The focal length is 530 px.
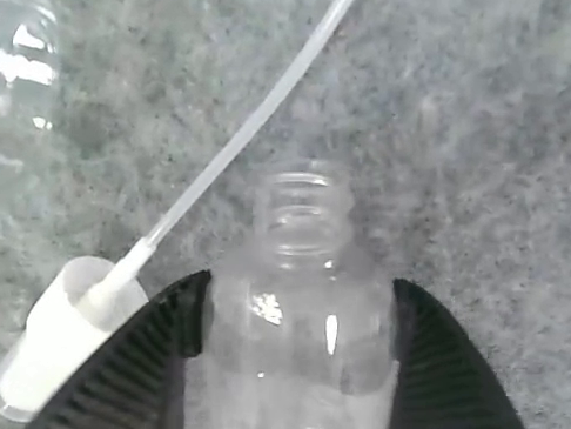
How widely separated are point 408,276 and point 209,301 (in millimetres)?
52

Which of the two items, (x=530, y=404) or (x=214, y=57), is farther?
(x=530, y=404)

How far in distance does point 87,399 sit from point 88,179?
58 mm

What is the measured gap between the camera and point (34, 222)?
0.437 feet

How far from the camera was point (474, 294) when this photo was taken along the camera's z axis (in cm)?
14.1

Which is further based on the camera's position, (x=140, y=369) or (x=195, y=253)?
(x=195, y=253)

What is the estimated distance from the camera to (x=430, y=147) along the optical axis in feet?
0.41

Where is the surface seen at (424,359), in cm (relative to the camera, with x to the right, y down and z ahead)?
(2.7, 2.8, 10.2)

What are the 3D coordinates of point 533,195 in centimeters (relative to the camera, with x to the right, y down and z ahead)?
(6.1, -0.5, 12.9)

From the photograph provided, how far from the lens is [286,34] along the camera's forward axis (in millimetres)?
115

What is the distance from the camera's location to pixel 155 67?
11.8cm

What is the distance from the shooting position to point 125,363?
9.7cm

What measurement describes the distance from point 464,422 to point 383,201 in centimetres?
5.8

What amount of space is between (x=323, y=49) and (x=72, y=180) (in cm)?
6.7

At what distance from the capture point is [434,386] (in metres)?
0.10

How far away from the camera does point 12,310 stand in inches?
5.68

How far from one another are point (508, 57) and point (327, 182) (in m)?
0.05

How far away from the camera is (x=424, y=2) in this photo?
0.11m

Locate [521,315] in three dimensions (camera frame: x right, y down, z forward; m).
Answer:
(0.064, 0.027, 0.143)

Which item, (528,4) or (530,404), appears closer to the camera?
(528,4)

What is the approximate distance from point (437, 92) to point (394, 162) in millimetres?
19
